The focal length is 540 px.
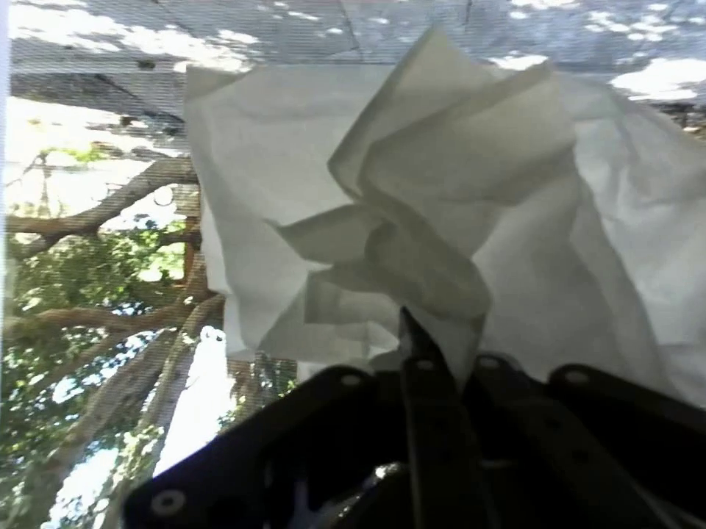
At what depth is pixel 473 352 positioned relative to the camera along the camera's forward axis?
0.14m

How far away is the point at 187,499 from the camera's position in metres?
0.08

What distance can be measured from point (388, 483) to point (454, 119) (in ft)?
0.33

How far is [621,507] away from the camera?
76 millimetres

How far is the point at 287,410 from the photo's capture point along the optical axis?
108 mm

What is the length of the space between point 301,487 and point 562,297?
88 millimetres

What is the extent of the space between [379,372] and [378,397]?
1.1cm

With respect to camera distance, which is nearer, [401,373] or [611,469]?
[611,469]

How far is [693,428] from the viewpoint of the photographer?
0.340 ft

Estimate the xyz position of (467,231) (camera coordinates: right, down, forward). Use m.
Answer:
(0.031, -0.009, 0.150)

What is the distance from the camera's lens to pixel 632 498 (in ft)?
0.25

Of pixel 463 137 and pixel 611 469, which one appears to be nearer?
pixel 611 469

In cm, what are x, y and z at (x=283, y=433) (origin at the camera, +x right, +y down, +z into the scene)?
(-1.3, 3.2, 10.0)

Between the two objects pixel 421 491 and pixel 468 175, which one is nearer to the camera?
pixel 421 491

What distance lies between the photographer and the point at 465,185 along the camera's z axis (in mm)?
151

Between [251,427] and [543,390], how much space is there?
0.07m

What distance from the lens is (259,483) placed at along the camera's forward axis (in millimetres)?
91

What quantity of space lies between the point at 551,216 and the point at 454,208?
0.03 metres

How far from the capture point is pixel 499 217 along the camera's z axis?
0.15m

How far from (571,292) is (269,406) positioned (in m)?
0.09

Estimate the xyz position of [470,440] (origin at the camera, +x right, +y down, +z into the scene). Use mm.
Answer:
(20, 30, 94)
